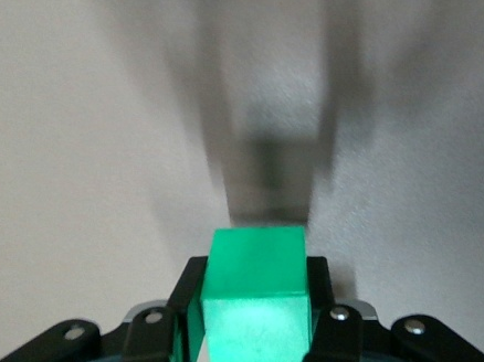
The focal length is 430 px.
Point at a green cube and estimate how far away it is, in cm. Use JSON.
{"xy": [254, 291], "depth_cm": 13.4}
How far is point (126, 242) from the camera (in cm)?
20.4
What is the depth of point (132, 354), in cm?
9.4
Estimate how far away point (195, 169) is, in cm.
18.1
